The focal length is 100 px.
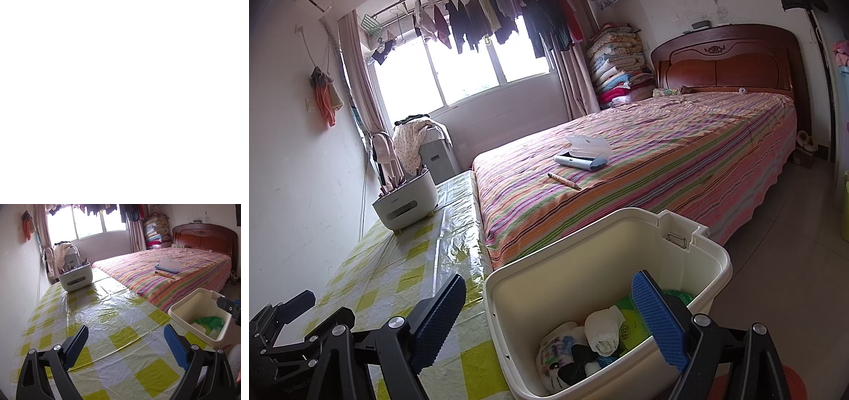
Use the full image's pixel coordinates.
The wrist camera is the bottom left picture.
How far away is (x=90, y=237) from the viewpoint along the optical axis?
7.384ft

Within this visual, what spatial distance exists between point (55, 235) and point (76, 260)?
111.8 cm

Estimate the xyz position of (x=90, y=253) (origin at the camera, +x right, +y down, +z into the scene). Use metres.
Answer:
(-0.820, -1.268, 2.427)

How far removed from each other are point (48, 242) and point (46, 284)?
0.74 m

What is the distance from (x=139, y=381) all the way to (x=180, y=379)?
0.07 metres

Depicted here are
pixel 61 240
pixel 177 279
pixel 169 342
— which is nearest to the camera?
pixel 169 342

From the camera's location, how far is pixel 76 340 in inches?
3.19

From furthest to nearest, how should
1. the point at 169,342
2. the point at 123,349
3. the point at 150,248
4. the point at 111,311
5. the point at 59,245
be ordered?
the point at 150,248 → the point at 59,245 → the point at 111,311 → the point at 123,349 → the point at 169,342

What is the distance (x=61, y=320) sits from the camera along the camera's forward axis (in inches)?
13.22

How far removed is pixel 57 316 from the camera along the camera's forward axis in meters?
0.36

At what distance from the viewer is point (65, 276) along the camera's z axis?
1.606 ft

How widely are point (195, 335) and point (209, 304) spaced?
21.9 cm

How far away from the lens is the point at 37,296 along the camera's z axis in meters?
0.87

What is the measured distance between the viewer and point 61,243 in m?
1.64

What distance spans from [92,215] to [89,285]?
7.921 ft

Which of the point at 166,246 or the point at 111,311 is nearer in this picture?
the point at 111,311

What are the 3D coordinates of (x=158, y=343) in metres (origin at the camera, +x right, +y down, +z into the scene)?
(0.076, 0.085, 0.185)

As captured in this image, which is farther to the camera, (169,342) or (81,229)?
(81,229)

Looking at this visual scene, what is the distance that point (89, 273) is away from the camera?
543 mm

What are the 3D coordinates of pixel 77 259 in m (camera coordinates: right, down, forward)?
(-0.923, -0.881, 1.903)

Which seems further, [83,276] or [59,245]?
[59,245]

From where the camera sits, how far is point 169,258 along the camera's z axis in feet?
2.68

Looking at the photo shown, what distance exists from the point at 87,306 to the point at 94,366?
245mm
